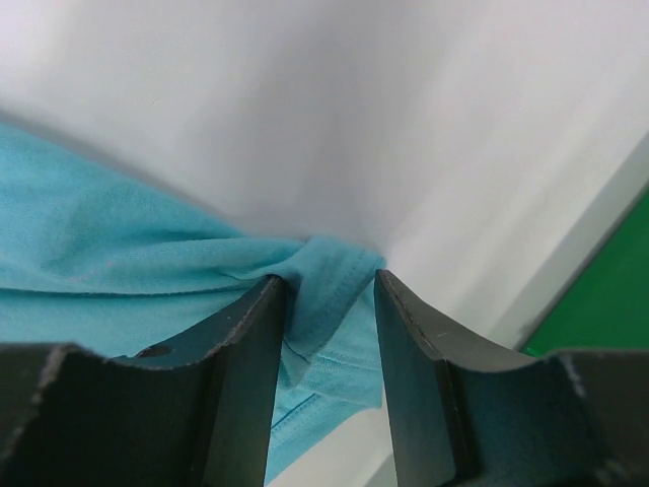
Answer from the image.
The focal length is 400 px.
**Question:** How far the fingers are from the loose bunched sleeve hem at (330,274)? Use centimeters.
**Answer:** 0.7 cm

